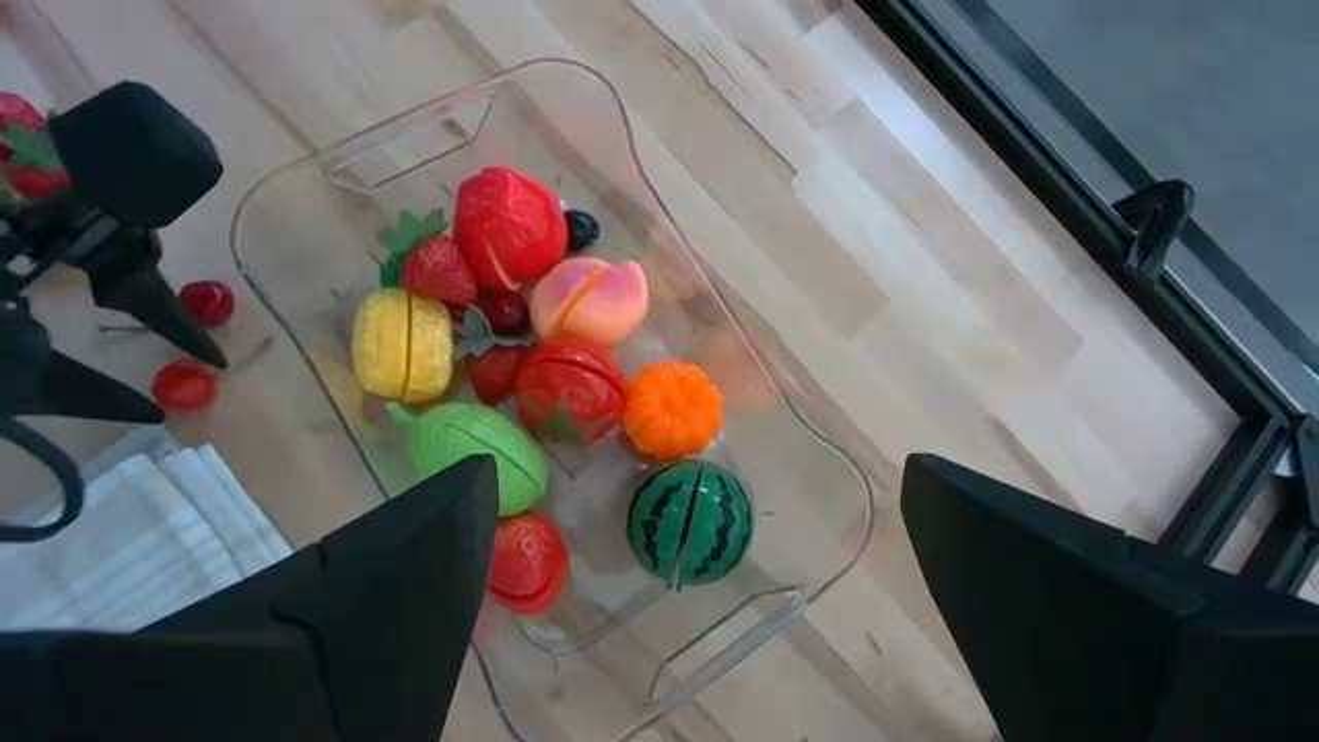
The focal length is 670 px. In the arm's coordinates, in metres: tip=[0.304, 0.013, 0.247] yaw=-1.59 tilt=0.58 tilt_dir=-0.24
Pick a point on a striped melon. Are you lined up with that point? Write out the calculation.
Striped melon: pixel (691, 522)
Spot straight below the gripper: (607, 504)
Gap right in the picture ≈ 0.033 m
Gap up in the picture ≈ -0.008 m
Picture right, in the arm's axes = (cos(yaw), sin(yaw)) = (cos(-1.59), sin(-1.59)) = (-0.019, -1.000)
Picture up, in the arm's axes = (-sin(yaw), cos(yaw)) = (1.000, -0.019)
Move = gap right · picture right + gap up · picture up = 0.033 · (-0.019, -1.000) + (-0.008) · (1.000, -0.019) = (-0.009, -0.033) m
Goal = tip + move = (0.304, 0.013) + (-0.009, -0.033) = (0.295, -0.020) m
Distance to move = √((-0.009)² + (-0.033)²) = 0.034 m
Lined up (within 0.02 m)? 0.034 ≥ 0.02, so no
